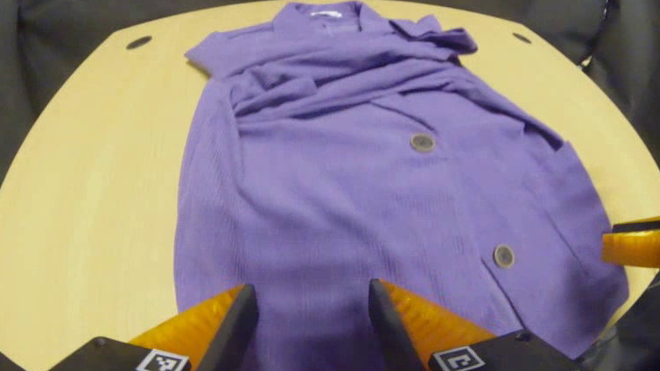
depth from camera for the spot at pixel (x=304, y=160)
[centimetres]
23.1
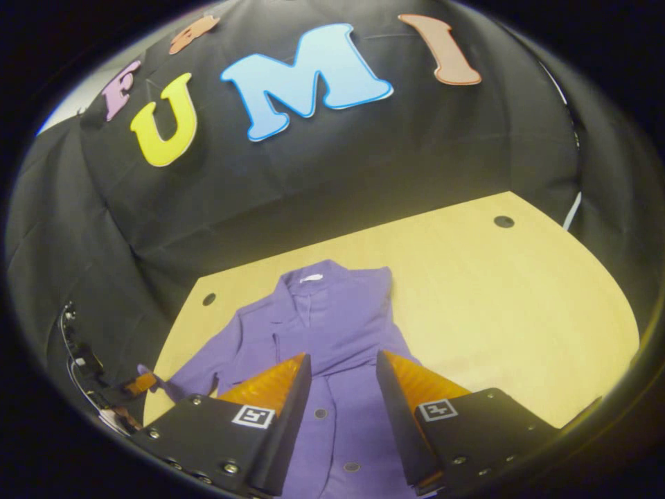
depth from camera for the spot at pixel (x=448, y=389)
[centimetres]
7.9
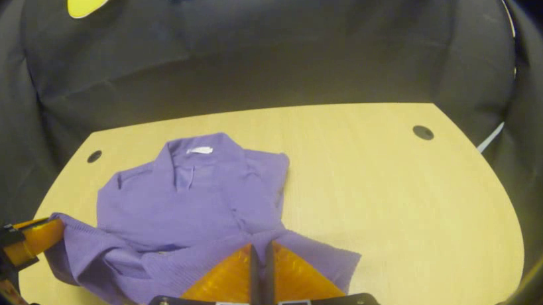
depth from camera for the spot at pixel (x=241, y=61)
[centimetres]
45.0
